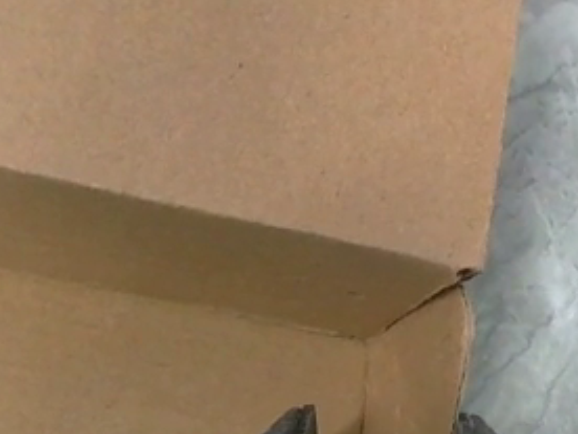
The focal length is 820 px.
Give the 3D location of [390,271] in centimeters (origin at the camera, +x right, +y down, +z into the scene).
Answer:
(1.7, 0.9, 13.5)

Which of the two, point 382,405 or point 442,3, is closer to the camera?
point 442,3

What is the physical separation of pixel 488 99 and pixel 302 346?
71 mm

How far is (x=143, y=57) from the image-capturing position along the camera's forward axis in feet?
0.422

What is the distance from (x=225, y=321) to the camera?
0.581 feet

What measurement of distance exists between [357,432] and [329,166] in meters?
0.072

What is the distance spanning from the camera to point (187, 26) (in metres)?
0.131

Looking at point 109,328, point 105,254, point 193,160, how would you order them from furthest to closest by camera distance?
point 109,328
point 105,254
point 193,160

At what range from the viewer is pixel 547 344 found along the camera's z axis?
19.1 centimetres

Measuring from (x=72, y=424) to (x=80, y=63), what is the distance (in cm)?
7.7

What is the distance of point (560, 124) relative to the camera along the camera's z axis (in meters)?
0.206

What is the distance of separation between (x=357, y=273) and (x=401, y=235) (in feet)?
0.049

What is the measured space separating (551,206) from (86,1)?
0.121 m

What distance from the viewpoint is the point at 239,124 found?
0.421 ft

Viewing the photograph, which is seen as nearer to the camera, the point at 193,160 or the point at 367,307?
the point at 193,160

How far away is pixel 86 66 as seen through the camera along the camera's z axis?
0.127 metres

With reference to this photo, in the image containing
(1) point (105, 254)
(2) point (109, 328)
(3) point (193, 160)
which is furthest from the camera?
(2) point (109, 328)

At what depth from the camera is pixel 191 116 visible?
0.128 m

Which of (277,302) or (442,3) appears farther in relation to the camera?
(277,302)

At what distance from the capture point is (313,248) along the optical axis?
13.2 centimetres

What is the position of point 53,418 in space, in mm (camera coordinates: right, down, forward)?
(-47, 41, 167)

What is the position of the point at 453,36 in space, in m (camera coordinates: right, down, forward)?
(0.027, -0.029, 0.136)

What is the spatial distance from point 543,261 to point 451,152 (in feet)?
0.252
